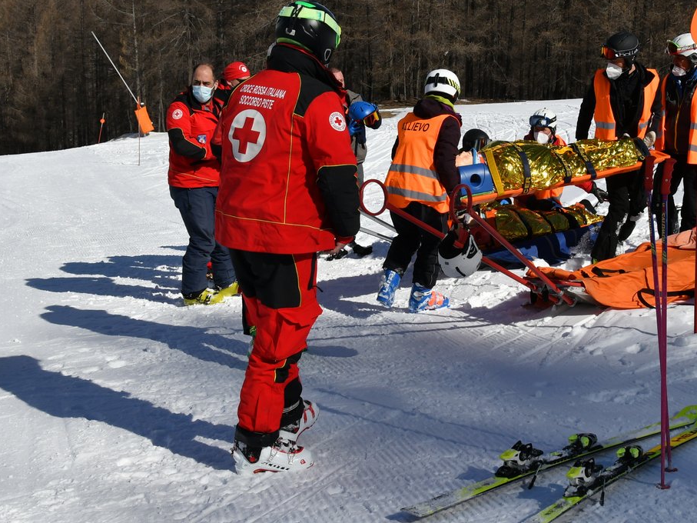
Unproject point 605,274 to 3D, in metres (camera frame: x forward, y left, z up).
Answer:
(5.48, -1.89, -0.10)

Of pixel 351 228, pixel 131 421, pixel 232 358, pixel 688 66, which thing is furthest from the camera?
pixel 688 66

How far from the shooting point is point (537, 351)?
4.69 m

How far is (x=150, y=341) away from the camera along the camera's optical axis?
571cm

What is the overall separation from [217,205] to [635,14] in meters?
29.9

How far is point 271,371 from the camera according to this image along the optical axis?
345 centimetres

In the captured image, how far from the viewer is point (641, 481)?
296 cm

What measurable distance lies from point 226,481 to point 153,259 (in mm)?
5585

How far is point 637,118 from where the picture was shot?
264 inches

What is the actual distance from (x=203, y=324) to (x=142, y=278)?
6.96 feet

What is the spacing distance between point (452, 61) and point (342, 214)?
32.1 meters

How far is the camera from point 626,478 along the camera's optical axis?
2994 millimetres

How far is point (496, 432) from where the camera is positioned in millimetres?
3626

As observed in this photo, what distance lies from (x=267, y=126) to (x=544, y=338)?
8.23 ft

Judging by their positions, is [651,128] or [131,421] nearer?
[131,421]

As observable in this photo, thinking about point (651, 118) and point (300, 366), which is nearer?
point (300, 366)

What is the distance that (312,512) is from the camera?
3110 mm

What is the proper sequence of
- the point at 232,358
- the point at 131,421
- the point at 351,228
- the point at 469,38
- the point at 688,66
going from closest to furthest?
the point at 351,228, the point at 131,421, the point at 232,358, the point at 688,66, the point at 469,38

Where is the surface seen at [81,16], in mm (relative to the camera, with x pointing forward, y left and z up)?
(50201, 16719, 15499)

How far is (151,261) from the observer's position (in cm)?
867

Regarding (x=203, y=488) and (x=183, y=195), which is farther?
(x=183, y=195)

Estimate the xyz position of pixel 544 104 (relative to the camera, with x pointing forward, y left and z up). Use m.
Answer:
(21.44, -5.63, 4.53)

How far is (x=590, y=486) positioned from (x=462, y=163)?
4065mm
